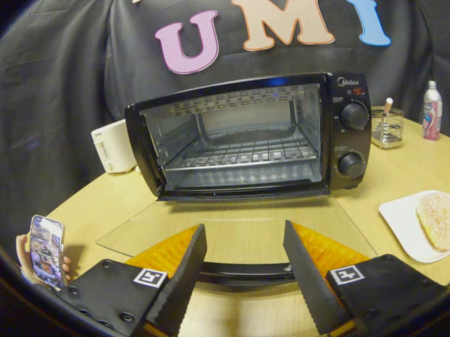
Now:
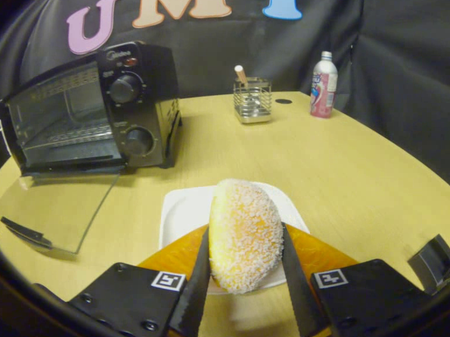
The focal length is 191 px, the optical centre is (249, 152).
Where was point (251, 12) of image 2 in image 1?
[350, 39]
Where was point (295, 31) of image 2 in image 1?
[388, 57]
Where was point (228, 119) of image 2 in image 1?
hidden
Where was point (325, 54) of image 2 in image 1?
[431, 83]
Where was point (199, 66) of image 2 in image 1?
hidden
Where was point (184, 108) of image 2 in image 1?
hidden
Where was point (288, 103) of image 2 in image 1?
[400, 127]
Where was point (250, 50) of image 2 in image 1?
hidden
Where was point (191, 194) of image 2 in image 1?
[394, 206]
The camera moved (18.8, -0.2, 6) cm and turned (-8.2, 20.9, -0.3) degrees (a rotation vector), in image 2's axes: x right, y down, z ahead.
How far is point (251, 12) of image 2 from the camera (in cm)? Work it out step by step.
Same point in image 1: (350, 39)
Lens distortion: too large to triangulate
Depth by eye: about 49.8 cm
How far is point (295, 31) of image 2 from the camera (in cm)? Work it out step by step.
Same point in image 1: (388, 57)
Lens distortion: too large to triangulate
Depth by eye: about 56.1 cm
